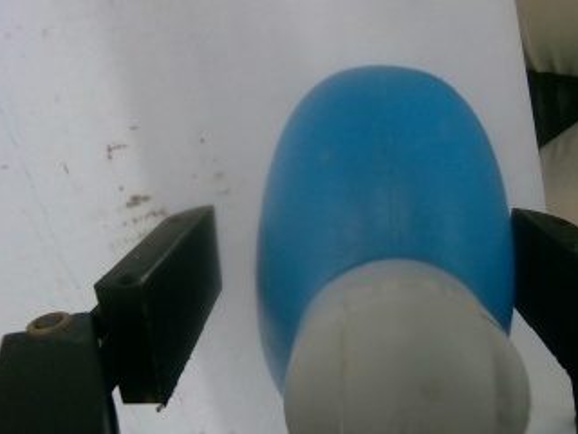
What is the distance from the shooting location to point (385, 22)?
0.207 metres

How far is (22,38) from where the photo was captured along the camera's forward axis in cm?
23.5

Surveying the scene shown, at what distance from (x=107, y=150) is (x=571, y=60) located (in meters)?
0.393

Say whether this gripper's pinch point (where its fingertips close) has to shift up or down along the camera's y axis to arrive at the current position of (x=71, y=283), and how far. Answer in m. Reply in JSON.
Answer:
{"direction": "down", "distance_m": 0.037}

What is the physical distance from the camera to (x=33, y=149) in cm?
24.8

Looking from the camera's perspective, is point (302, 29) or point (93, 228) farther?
point (93, 228)

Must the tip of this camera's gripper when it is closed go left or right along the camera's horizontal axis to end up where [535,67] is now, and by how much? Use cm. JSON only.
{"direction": "right", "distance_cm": 21.8}

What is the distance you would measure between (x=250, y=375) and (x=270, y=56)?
20.2 centimetres

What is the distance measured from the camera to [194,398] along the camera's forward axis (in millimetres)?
275

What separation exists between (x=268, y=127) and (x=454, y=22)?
11.6cm

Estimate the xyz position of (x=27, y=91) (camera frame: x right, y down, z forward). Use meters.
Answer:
(-0.153, -0.074, 0.241)

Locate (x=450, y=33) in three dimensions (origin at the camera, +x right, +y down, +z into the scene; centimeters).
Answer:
(8.7, -9.9, 20.4)

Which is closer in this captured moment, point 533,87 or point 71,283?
point 71,283

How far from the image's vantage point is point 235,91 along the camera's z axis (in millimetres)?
225

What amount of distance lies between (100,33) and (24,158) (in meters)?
0.090

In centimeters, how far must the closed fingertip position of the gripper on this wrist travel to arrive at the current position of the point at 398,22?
15.1

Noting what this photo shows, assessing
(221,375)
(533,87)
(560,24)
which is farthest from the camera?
(533,87)

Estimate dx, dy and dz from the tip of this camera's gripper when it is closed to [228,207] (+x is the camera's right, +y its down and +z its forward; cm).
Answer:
(-5.6, -1.3, 13.0)

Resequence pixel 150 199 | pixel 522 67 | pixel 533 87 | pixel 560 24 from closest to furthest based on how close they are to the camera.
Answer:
pixel 522 67 < pixel 150 199 < pixel 560 24 < pixel 533 87

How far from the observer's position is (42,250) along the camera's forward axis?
0.862 feet

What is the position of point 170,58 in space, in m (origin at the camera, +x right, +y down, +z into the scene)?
(-0.066, -0.089, 0.226)

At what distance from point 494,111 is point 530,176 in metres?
0.044

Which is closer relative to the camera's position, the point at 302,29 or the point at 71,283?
the point at 302,29

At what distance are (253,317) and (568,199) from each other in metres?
0.299

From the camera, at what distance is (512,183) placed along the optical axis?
217 millimetres

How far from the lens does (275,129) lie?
22.7 centimetres

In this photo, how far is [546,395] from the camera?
24.3 cm
